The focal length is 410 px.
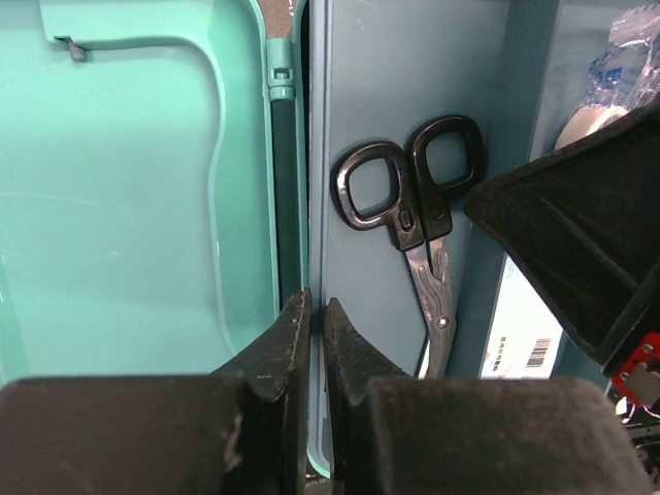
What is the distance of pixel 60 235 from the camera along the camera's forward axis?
6.91 inches

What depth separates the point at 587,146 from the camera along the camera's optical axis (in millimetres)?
108

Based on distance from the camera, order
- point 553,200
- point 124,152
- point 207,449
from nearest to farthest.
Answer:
point 207,449 < point 553,200 < point 124,152

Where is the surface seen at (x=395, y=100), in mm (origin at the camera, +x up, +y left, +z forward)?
(58, -28, 155)

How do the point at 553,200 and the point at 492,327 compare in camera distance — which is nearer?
the point at 553,200

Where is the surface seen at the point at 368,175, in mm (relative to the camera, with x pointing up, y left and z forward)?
(30, -18, 162)

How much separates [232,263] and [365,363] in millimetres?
112

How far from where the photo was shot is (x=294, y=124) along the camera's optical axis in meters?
0.153

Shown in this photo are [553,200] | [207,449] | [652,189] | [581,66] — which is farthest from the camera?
[581,66]

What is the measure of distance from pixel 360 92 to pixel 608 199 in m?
0.089

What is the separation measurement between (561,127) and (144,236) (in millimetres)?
179

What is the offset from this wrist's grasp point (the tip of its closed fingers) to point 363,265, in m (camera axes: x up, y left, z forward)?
(0.012, -0.019, 0.026)

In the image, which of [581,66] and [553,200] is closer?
[553,200]

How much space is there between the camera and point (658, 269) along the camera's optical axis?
8.7cm

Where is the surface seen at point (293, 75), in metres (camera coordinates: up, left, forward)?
(0.059, 0.010, 0.137)

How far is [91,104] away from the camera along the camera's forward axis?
0.161 meters

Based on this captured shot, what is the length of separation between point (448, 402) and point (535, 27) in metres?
0.161

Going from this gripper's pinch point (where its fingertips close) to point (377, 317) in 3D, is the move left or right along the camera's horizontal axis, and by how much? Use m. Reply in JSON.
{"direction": "right", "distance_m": 0.027}

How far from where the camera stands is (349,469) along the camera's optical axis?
0.051 metres

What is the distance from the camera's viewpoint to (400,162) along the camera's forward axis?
0.160m

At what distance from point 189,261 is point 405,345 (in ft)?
0.361

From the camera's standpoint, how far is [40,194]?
169 mm

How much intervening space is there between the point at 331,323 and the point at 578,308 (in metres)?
0.071

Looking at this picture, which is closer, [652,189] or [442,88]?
[652,189]

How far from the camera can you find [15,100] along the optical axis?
0.512ft

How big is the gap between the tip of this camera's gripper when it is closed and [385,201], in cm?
5.1

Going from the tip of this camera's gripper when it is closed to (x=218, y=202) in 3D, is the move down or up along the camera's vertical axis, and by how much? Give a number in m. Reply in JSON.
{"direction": "up", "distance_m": 0.039}
